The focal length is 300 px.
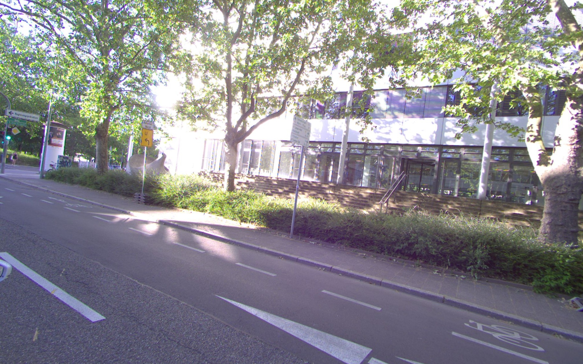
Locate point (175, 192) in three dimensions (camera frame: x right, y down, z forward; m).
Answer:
(-4.91, 0.08, 12.50)

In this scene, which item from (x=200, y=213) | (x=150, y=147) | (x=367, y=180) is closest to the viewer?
(x=200, y=213)

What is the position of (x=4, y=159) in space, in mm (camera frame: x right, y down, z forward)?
(-34204, -3499, 35526)

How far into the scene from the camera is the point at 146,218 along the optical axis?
10.2 m

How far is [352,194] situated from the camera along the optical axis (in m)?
16.7

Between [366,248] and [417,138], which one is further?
[417,138]

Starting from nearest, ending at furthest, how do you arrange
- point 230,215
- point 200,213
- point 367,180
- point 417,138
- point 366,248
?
1. point 366,248
2. point 230,215
3. point 200,213
4. point 417,138
5. point 367,180

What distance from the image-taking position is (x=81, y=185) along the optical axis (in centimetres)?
1684

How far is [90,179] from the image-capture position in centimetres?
1643

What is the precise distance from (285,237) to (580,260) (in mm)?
6863

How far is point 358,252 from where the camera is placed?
827 centimetres

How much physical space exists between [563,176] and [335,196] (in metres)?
10.8

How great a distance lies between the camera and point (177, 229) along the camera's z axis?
906 centimetres

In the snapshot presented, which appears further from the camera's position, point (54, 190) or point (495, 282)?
point (54, 190)

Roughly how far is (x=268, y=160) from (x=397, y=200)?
2307 cm

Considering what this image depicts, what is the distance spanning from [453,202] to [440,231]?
26.0ft

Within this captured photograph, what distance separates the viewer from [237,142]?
38.9 ft

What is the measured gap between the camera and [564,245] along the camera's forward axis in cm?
626

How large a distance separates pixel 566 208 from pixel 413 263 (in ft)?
11.2

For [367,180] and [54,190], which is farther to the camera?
[367,180]

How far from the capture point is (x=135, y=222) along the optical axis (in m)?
9.26

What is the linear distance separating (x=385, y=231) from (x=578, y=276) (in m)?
3.99

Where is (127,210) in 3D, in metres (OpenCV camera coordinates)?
(-6.08, 0.73, 11.02)
